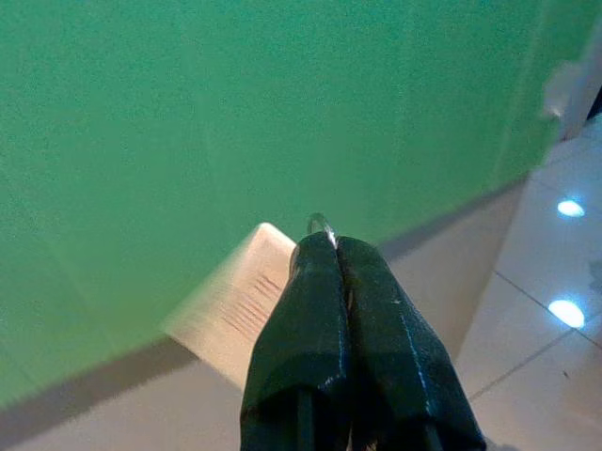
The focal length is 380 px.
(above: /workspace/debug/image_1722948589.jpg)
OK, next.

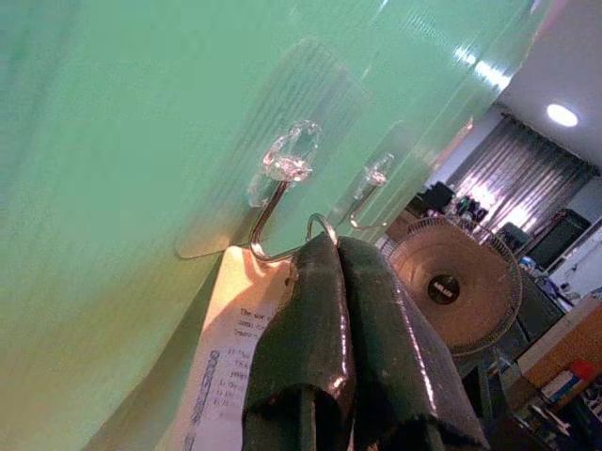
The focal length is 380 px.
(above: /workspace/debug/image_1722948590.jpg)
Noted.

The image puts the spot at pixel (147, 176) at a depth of 0.07 meters.
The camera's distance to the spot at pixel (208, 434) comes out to 0.09 meters.
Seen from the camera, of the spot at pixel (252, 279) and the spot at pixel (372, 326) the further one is the spot at pixel (252, 279).
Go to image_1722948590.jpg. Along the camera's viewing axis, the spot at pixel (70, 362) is 0.09 meters out.
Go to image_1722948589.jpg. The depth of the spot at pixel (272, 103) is 0.19 meters.
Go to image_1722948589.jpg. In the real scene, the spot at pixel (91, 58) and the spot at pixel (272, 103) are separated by 0.08 meters, point to point.
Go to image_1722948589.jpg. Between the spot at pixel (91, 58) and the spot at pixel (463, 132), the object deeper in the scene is the spot at pixel (463, 132).
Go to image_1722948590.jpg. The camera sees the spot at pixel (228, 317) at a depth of 0.10 meters.
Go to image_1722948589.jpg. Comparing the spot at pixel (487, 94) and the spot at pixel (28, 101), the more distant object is the spot at pixel (487, 94).
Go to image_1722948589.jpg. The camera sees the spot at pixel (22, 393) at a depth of 0.21 meters.
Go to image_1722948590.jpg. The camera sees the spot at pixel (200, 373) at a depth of 0.09 meters.
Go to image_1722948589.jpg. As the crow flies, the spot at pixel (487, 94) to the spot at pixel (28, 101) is 0.26 meters.
